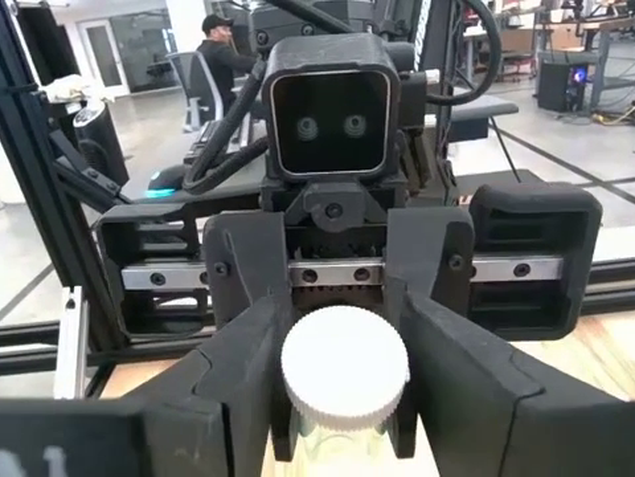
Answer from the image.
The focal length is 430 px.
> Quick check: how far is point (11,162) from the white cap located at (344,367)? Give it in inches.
16.0 in
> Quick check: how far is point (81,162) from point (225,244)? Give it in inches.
12.5 in
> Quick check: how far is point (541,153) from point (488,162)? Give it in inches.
18.2 in
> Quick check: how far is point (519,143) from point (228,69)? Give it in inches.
97.0 in
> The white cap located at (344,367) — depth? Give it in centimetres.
8.6 cm
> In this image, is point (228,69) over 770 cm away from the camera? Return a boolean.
false
